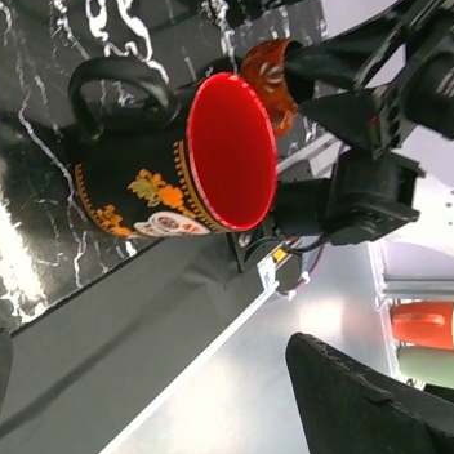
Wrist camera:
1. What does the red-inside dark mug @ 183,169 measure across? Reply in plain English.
The red-inside dark mug @ 183,169 has a width of 9.8 centimetres.
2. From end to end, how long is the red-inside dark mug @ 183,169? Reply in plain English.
End to end, the red-inside dark mug @ 183,169 spans about 14.3 centimetres.
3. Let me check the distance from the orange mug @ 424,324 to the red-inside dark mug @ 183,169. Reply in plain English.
distance from the orange mug @ 424,324 to the red-inside dark mug @ 183,169 is roughly 69.3 centimetres
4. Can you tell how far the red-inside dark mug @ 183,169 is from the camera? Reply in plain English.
Relative to the camera, the red-inside dark mug @ 183,169 sits at a depth of 30.6 centimetres.
